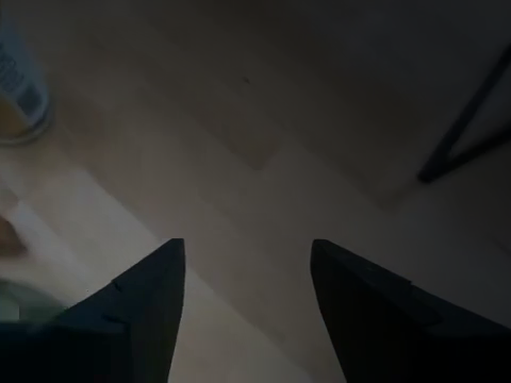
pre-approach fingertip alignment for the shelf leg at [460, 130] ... 20.0 cm to the right; 0.3 cm up
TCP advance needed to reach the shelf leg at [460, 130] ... 19.9 cm
